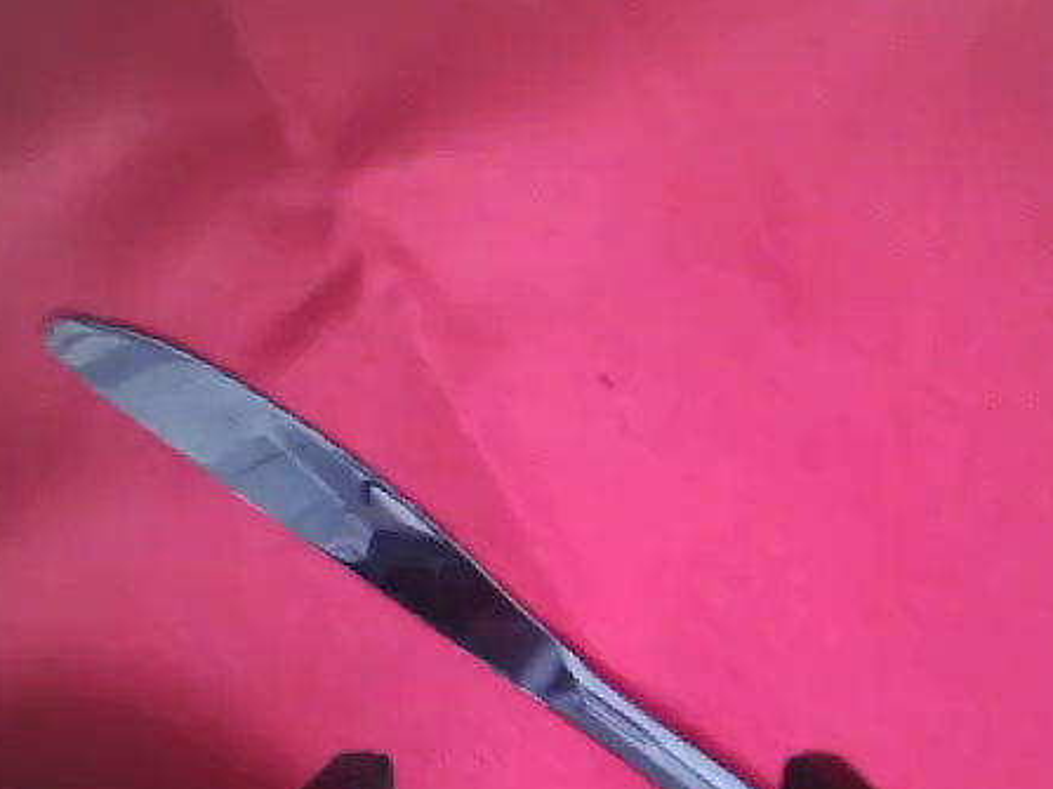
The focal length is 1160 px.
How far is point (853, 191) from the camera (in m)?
0.21
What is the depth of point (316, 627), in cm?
20.8
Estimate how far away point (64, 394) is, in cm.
19.9
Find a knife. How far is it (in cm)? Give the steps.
Position in the image: (378, 547)
Opposite edges: (403, 604), (449, 538)
Span in the image = sqrt((449 - 403)**2 + (604 - 538)**2) = 80 px
True span ~ 1.4 cm
Distance from the camera = focal length * true span / span in the image = 1160 * 1.4 / 80 = 20.3 cm
